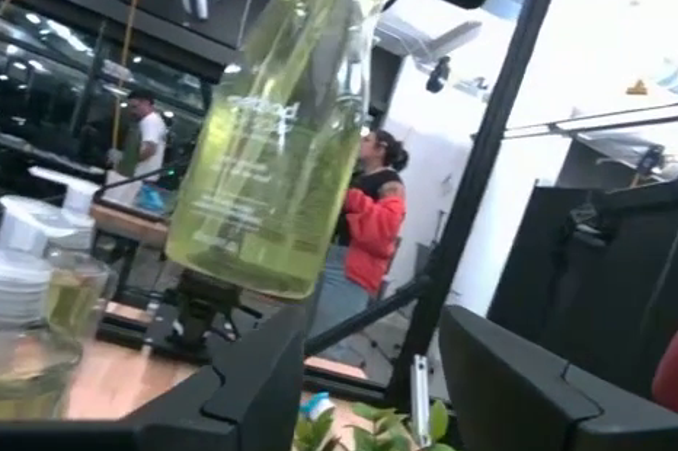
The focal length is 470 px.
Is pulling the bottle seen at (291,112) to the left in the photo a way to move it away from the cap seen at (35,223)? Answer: no
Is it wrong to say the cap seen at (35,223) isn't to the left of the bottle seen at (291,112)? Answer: yes
